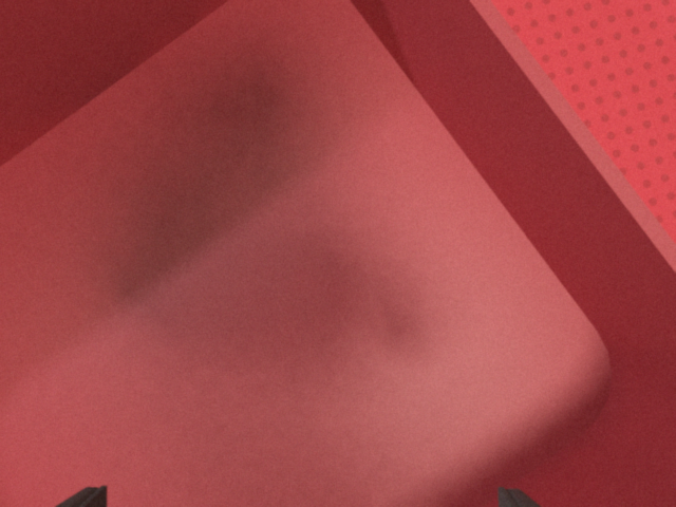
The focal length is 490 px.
Lining the jaws up with point (587, 257) requires a translation of 97 mm right and 60 mm up.
The gap between the jaw tips and the bin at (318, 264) is about 110 mm.
In the wrist camera view, aligning the jaws with point (428, 224) takes a move of 48 mm right and 75 mm up.
In this image, point (524, 415) sits on the gripper's right.
The range from the camera to point (587, 257) is 175 mm.
